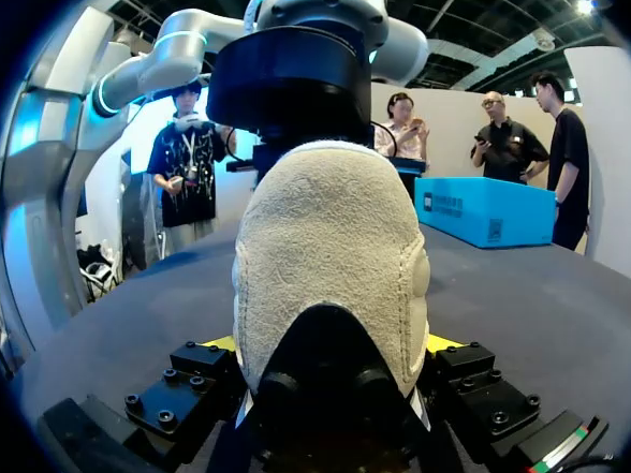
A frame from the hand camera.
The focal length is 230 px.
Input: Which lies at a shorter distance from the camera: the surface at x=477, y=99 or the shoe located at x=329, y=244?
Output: shoe located at x=329, y=244
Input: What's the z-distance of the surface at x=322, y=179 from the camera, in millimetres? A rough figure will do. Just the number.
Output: 65
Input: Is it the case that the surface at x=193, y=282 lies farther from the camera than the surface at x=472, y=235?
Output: No.
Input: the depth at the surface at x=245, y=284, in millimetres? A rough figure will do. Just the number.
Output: 68
